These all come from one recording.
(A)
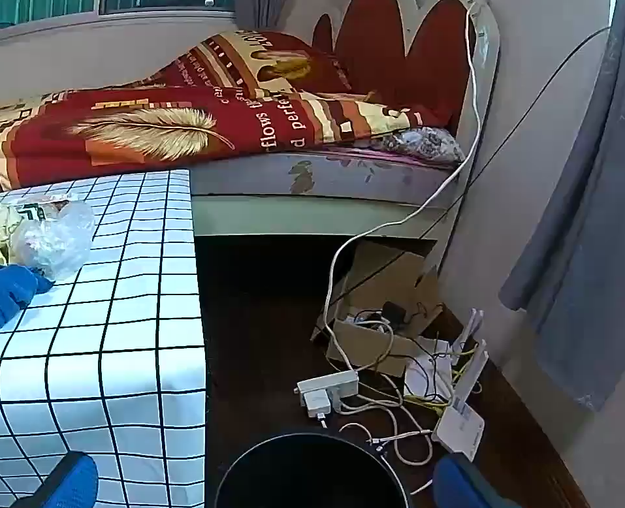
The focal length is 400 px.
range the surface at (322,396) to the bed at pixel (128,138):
66.0 cm.
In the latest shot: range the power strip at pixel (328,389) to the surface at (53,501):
78.5 cm.
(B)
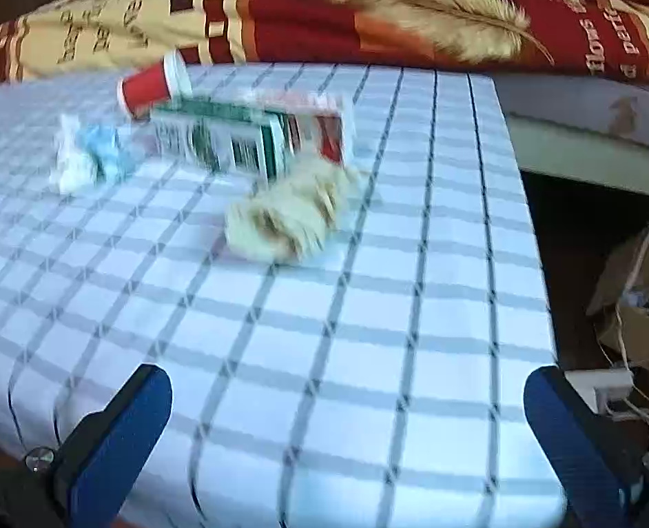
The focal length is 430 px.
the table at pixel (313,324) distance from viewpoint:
23.7 cm.
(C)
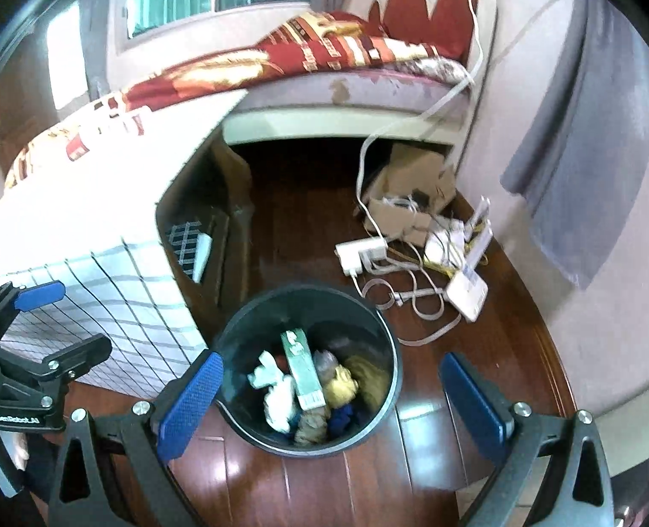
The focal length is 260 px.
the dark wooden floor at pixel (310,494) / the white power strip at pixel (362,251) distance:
59.7 cm.
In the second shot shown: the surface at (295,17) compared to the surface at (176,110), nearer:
The surface at (176,110).
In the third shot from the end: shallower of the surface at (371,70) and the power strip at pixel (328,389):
The power strip at pixel (328,389).
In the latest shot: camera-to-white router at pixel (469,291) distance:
62.6 cm.
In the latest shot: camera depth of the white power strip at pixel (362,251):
69.3 cm.
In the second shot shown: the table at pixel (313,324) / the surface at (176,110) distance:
23.4 cm.
